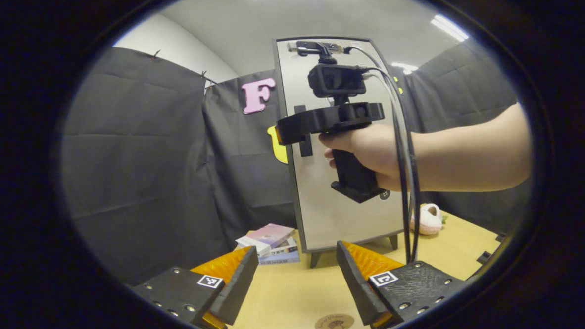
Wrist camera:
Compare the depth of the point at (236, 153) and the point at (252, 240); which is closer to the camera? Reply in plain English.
Weighing the point at (236, 153) against the point at (252, 240) for camera distance, the nearer is the point at (252, 240).

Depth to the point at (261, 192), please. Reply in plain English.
Relative to the camera, the point at (261, 192) sits at a depth of 100.9 centimetres.

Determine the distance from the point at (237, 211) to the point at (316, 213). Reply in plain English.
The segment joining the point at (237, 211) and the point at (316, 213) has a length of 75.9 centimetres.

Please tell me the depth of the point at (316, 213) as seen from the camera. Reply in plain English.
The depth of the point at (316, 213) is 44.2 centimetres.

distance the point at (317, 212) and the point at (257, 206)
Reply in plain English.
As the crow flies, the point at (317, 212) to the point at (257, 206) is 66.0 centimetres.

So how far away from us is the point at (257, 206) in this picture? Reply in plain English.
From where the picture was taken, the point at (257, 206) is about 100.5 centimetres away.

